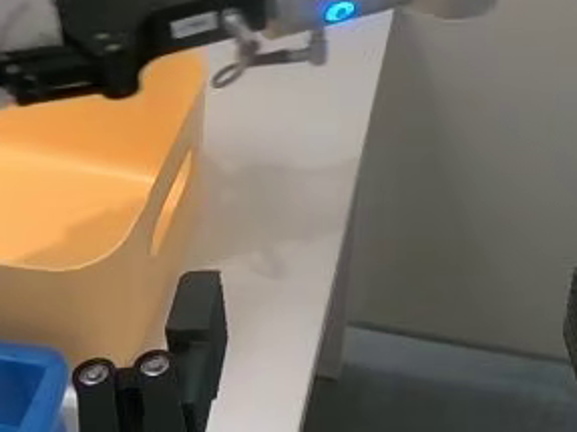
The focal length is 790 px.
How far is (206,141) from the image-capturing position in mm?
657

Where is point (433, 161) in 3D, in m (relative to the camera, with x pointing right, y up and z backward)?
(0.196, 0.073, -1.052)

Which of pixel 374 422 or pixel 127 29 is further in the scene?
pixel 374 422

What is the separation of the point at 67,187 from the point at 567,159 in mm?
678

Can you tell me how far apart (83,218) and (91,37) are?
232 millimetres

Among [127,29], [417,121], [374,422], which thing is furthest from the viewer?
[374,422]

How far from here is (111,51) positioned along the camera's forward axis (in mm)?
340

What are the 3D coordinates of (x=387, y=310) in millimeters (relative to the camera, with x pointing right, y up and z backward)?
(166, -157, -1313)

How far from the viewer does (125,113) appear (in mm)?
557

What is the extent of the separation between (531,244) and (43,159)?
0.77 m

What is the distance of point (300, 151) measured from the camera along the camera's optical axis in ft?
2.16

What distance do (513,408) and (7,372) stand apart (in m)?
1.20

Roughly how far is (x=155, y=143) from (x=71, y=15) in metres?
0.21

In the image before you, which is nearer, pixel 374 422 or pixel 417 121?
pixel 417 121

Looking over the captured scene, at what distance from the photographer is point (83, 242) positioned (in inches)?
21.40

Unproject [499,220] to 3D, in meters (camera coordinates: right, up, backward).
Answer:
(0.303, -0.006, -1.110)

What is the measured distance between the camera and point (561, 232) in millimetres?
1106

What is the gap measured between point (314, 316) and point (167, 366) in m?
0.37

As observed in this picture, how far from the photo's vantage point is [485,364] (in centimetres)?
150.8

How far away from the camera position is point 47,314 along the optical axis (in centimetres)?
41.5

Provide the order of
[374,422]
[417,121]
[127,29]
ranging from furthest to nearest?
[374,422] → [417,121] → [127,29]

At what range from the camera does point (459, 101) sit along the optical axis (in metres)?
0.97
